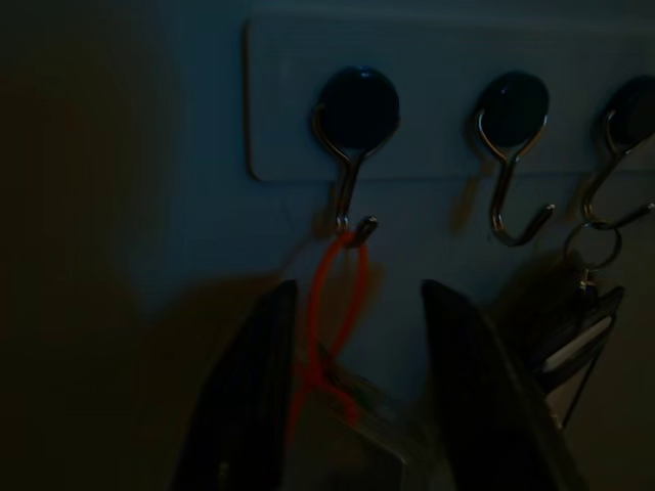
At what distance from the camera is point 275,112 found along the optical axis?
99 millimetres

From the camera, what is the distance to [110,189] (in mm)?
100

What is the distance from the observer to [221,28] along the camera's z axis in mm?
89

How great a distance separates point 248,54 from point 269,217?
41 mm

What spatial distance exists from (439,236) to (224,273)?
0.067 metres

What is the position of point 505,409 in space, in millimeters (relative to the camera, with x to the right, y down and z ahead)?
(28, 27, 68)

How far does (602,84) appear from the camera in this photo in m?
0.122

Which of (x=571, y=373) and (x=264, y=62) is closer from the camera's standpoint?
(x=264, y=62)

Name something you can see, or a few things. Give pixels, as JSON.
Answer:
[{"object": "clear tag", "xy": [357, 429]}]

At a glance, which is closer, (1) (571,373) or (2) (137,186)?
(2) (137,186)

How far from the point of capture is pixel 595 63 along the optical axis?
118 millimetres

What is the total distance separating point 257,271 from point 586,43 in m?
0.111

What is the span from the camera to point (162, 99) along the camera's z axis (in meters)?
0.093

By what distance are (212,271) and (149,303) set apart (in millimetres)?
19

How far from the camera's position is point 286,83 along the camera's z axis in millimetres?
97

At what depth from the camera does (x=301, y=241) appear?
12.0 centimetres

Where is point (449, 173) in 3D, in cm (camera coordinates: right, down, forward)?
(3.4, -2.1, 12.2)
